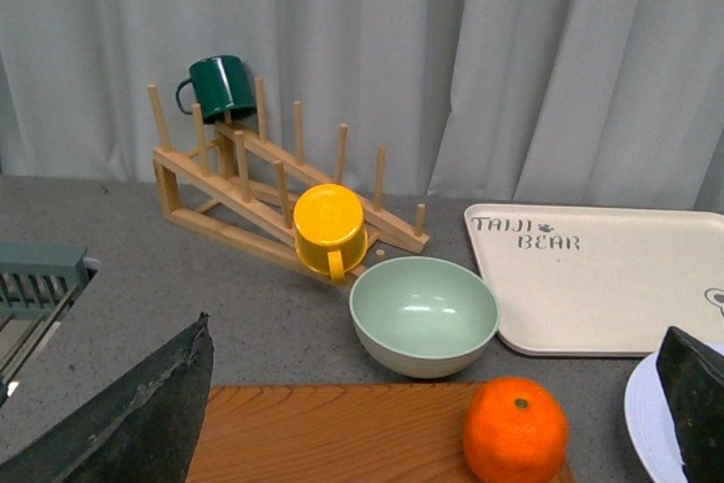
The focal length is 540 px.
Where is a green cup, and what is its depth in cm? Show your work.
Position in the image: (219, 78)
Edge pixels: (206, 57), (219, 118)
Size in the image = √((219 − 206)² + (118 − 57)²) = 62 px
Physical size ≈ 7.5 cm
Distance = focal length × physical size / size in the image = 540 × 7.5 / 62 = 65.3 cm
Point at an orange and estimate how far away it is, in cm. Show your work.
Position in the image: (518, 430)
Edge pixels: (463, 435), (567, 435)
Size in the image = 567 − 463 = 104 px
Physical size ≈ 7.0 cm
Distance = focal length × physical size / size in the image = 540 × 7.0 / 104 = 36.3 cm
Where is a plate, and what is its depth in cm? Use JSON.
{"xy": [648, 450], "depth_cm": 39.7}
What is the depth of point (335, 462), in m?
0.398
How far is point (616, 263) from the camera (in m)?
0.663
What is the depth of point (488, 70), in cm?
66.8
